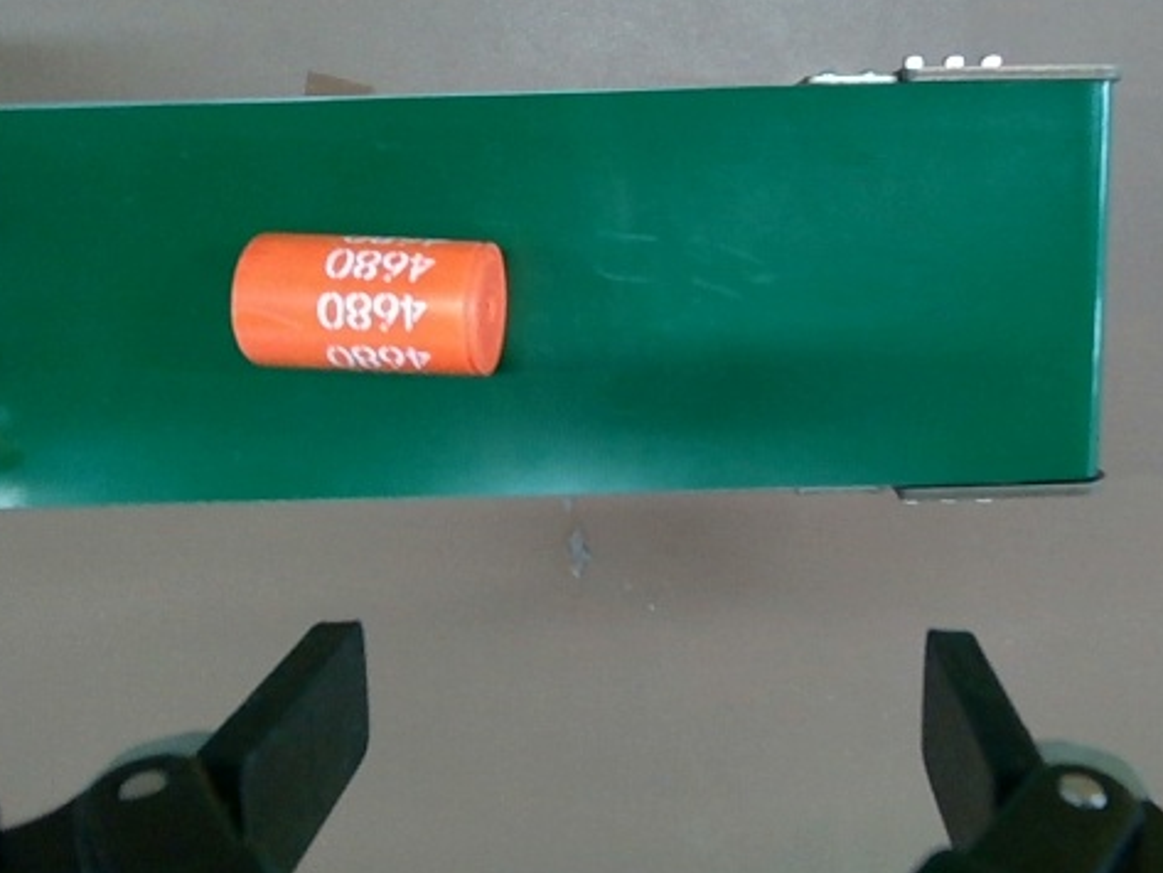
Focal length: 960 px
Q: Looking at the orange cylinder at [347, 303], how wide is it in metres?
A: 0.044
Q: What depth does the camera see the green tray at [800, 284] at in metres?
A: 0.347
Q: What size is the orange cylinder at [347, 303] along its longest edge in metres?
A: 0.089
